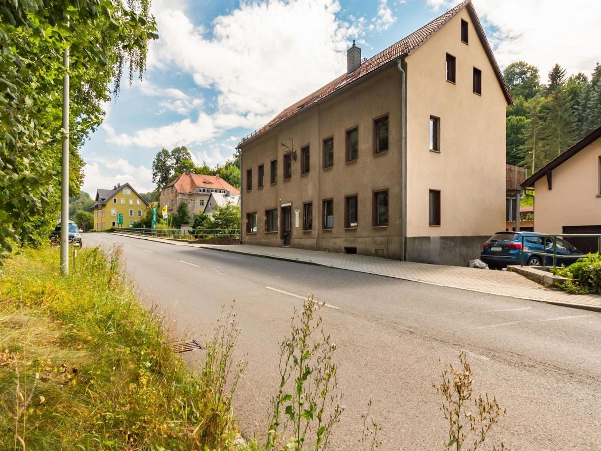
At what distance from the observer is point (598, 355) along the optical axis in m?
4.86

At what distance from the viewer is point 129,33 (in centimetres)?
375

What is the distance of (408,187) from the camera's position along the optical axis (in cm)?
1661

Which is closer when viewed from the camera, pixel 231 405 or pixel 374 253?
pixel 231 405

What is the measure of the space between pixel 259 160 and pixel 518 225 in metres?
18.0

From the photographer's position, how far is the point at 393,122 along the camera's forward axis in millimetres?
17363

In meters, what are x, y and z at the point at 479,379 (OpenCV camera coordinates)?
(1.94, 1.68, 3.95)

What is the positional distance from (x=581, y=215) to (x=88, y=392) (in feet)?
76.1

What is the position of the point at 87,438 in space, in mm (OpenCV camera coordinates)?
(-1183, 1182, 1920)

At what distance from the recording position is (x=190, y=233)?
41609 millimetres

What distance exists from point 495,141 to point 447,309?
696 inches

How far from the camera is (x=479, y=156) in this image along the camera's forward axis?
20524mm

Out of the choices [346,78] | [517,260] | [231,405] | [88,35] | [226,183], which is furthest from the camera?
[226,183]

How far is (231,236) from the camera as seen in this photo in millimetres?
36640

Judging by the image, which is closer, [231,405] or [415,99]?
[231,405]

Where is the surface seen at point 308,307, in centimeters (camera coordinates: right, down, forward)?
(5, 54, 237)

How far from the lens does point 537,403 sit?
347 centimetres

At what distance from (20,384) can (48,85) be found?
523 centimetres

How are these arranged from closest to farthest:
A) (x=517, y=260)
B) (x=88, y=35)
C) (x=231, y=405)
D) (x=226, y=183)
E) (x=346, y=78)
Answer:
(x=231, y=405)
(x=88, y=35)
(x=517, y=260)
(x=346, y=78)
(x=226, y=183)

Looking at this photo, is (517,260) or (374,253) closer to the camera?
(517,260)

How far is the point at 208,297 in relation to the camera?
26.9 feet

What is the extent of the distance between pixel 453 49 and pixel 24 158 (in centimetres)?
2096

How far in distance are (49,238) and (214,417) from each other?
1547 cm
